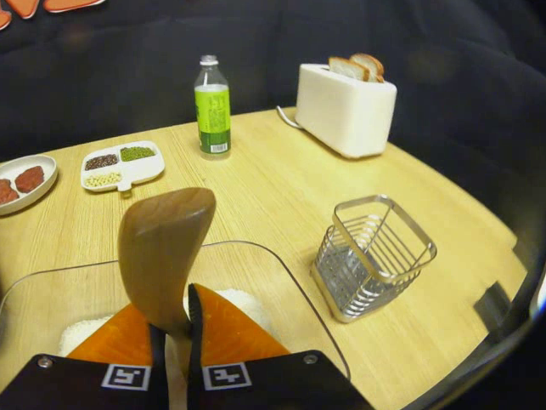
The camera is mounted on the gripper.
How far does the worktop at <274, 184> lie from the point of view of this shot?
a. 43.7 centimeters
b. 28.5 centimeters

a.

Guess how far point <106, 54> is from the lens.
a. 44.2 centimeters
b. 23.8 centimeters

a.

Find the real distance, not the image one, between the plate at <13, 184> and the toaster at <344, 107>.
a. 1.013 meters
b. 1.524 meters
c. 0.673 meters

c.

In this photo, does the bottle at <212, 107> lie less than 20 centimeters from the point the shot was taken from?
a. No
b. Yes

a.

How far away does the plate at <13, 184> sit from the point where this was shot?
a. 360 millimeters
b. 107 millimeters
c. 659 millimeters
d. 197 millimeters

a.

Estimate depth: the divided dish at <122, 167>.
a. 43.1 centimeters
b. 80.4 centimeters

a.

